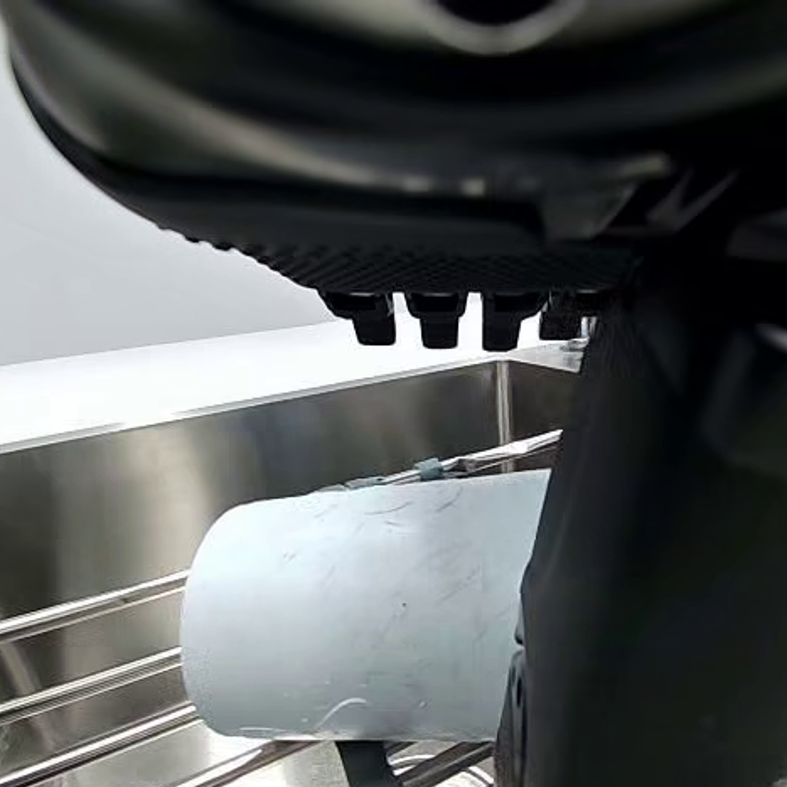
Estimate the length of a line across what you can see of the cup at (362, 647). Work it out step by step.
Actual size ≈ 6.4 cm
Edges: (361, 741), (364, 490)
Size in pixels = √((364 − 361)² + (741 − 490)²) = 251 px
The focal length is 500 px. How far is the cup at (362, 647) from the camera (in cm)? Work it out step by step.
Distance = focal length × actual size ÷ size in pixels = 500 × 6.4 ÷ 251 = 12.7 cm
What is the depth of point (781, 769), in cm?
6.4
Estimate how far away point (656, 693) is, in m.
0.061
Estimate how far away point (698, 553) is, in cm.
5.3
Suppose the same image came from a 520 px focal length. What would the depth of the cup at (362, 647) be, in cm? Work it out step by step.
Distance = focal length × actual size ÷ size in pixels = 520 × 6.4 ÷ 251 = 13.3 cm
